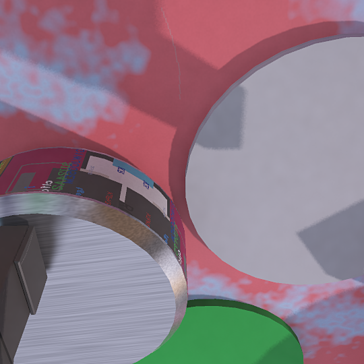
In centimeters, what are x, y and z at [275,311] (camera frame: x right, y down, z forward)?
(4.3, 5.9, 18.6)

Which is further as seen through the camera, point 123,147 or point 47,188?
point 123,147

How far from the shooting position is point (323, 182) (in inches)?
5.62

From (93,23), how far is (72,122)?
0.107 ft

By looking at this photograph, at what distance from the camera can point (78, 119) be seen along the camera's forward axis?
0.132 meters

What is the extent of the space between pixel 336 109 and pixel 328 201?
0.036 m

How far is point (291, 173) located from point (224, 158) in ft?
0.078

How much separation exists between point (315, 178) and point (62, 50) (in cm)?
9.3

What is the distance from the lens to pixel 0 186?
0.378 feet

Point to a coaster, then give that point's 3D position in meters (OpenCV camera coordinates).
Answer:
(306, 160), at (0.042, -0.007, 0.137)

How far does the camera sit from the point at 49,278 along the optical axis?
0.401 feet

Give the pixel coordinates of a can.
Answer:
(84, 251)

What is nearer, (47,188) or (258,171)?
(47,188)

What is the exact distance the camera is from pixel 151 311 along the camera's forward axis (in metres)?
0.131

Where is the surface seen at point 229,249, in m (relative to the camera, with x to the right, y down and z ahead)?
(0.018, 0.026, 0.159)

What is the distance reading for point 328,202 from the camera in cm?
14.7

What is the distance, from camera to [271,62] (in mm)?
119

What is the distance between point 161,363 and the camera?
7.86 inches
